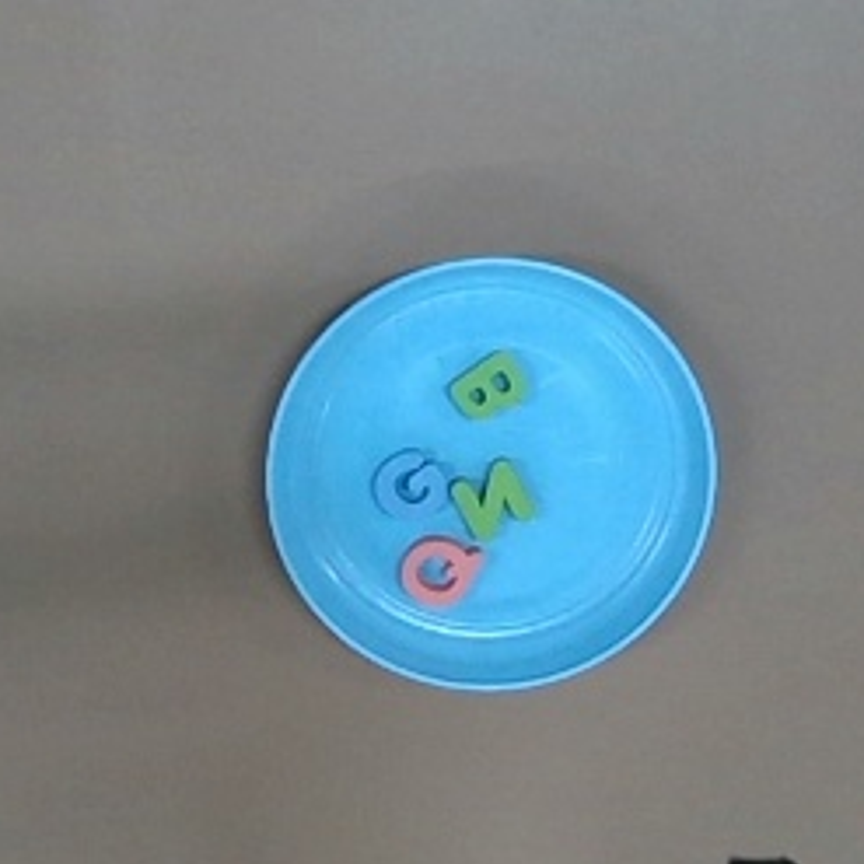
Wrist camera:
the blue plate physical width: 20 cm
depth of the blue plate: 61 cm
